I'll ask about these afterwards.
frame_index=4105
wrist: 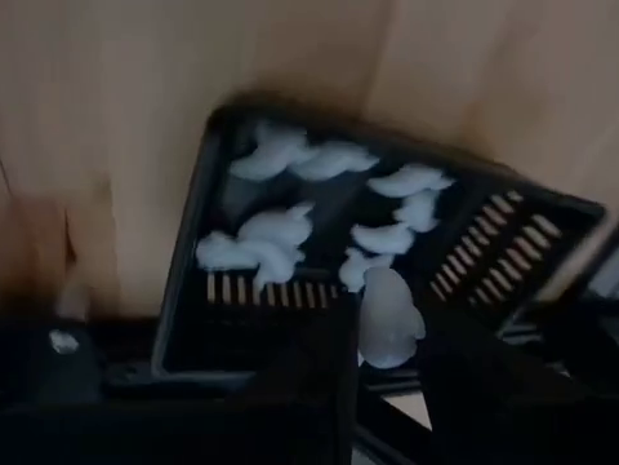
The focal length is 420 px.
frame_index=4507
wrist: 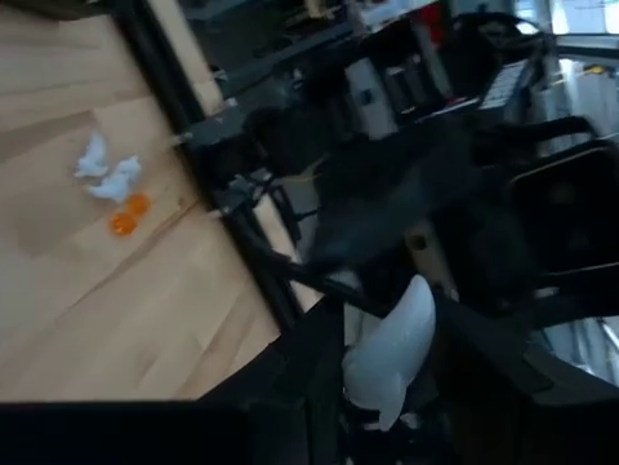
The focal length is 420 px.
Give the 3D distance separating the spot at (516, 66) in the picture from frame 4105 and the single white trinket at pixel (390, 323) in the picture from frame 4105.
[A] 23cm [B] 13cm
[B]
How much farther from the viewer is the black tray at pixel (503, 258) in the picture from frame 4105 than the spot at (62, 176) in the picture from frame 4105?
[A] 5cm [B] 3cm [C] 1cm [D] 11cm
[B]
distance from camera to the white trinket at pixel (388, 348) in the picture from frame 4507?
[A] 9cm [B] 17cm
[A]
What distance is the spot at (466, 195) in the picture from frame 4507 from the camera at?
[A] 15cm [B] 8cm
[A]
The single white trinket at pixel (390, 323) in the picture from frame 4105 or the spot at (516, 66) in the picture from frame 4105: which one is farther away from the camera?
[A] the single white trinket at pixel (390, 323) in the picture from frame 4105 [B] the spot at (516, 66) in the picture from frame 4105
[B]
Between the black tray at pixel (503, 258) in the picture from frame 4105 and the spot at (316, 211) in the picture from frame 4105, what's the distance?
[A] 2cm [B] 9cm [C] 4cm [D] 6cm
[B]
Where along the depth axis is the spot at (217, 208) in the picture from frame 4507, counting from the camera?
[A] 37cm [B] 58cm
[B]
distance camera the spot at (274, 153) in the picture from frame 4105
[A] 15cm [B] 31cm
[A]
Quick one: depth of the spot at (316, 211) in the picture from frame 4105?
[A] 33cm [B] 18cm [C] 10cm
[B]
